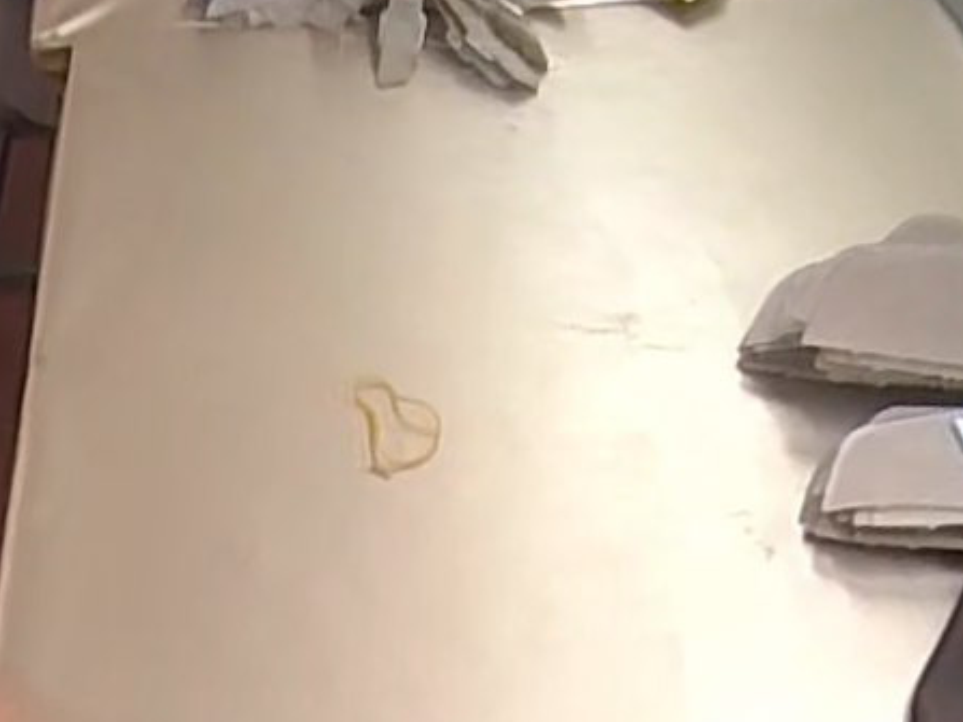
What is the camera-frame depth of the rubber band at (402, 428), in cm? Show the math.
Opposite edges: (387, 381), (387, 480)
Physical span parallel to the image plane ≈ 4.1 cm
Span in the image = 480 − 381 = 99 px
Focal length ≈ 1340 px
Distance = focal length × physical span / span in the image = 1340 × 4.1 / 99 = 55.5 cm
